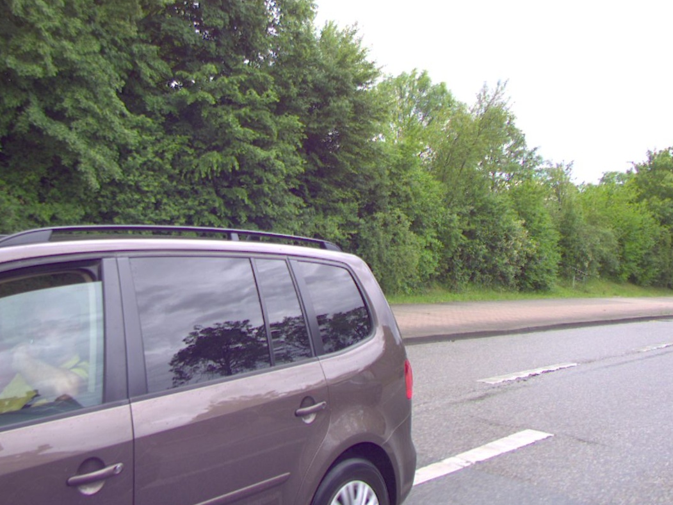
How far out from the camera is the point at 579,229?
37137 millimetres

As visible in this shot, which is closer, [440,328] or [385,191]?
[440,328]

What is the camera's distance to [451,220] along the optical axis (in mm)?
26778

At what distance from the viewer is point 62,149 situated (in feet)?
46.5

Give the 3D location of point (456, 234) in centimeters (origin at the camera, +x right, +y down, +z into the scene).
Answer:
(464, -66, 2632)

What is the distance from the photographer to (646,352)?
12583 mm

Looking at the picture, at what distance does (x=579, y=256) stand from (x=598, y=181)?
13.1 m

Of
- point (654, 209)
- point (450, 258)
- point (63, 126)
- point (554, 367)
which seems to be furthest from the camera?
point (654, 209)

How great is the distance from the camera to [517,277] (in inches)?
1223

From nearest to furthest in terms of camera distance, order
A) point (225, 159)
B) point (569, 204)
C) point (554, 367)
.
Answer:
point (554, 367), point (225, 159), point (569, 204)

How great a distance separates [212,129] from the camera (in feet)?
58.3

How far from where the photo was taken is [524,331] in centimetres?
1605

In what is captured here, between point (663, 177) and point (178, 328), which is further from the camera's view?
point (663, 177)

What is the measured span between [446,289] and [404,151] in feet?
19.0

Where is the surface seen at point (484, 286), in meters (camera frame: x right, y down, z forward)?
(6.34, 1.45, 29.35)

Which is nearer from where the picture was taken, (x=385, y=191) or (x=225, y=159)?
(x=225, y=159)

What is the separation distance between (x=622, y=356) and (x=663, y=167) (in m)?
39.4

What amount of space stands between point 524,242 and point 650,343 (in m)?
16.4

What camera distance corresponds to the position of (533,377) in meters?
9.27

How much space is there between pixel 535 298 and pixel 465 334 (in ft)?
43.1

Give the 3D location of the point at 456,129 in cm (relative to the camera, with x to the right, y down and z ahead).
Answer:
(493, -498, 2807)

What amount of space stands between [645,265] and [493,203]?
61.6 feet

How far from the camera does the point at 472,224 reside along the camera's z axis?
27.5 metres
